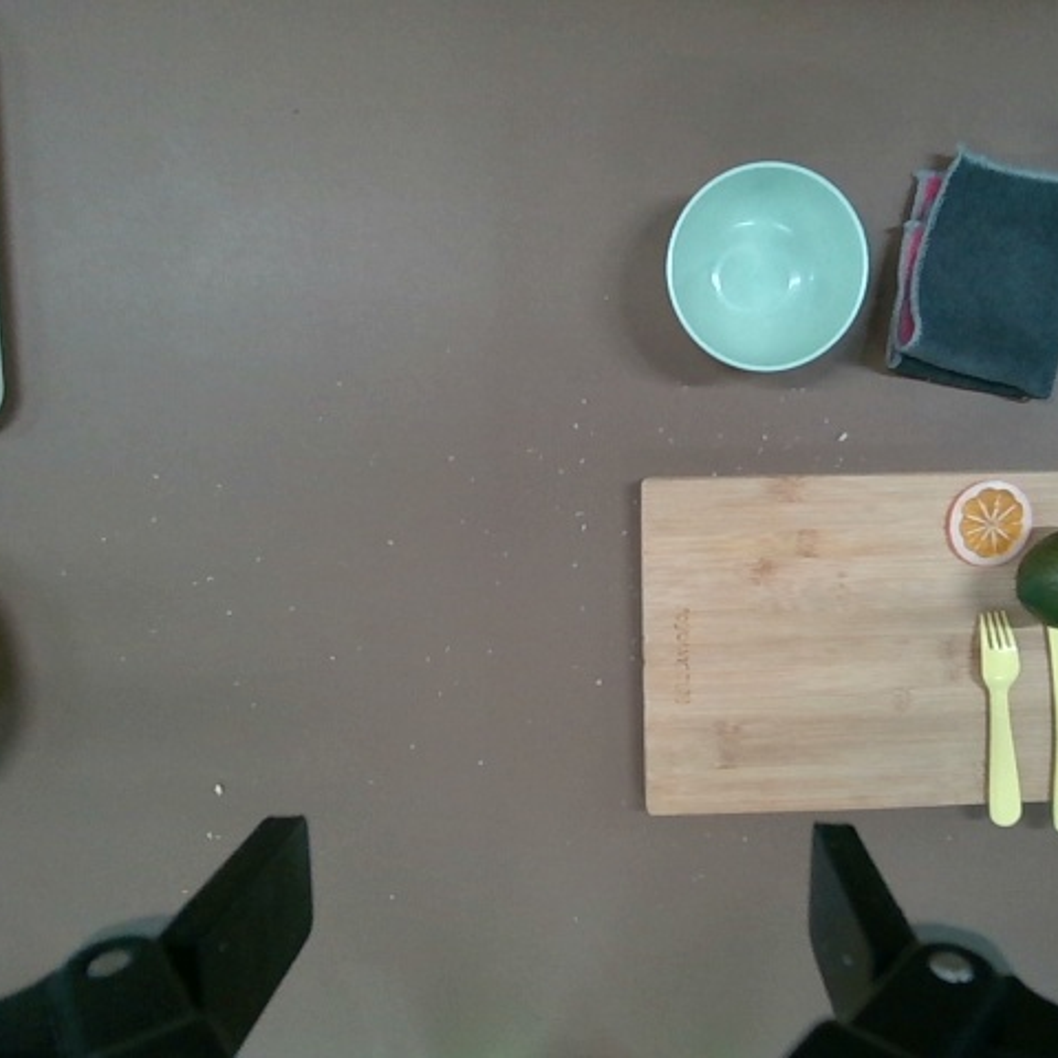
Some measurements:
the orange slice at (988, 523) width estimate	5.5 centimetres.
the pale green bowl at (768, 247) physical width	11.9 centimetres.
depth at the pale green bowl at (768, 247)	53.3 centimetres.
